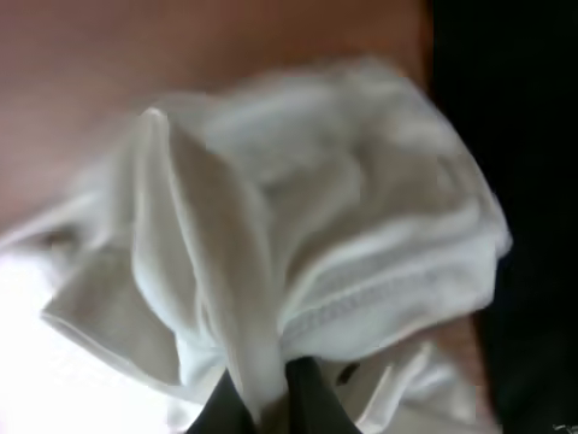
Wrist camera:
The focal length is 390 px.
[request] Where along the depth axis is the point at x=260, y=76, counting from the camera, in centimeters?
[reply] approx. 21.5 cm
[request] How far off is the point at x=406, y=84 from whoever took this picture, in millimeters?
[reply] approx. 203 mm
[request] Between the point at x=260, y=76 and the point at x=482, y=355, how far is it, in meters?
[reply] approx. 0.205 m
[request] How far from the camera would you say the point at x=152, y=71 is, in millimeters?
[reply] approx. 225 mm
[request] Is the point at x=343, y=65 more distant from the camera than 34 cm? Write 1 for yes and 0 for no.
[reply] 0
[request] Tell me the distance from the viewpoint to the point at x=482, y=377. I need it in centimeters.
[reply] approx. 23.5 cm
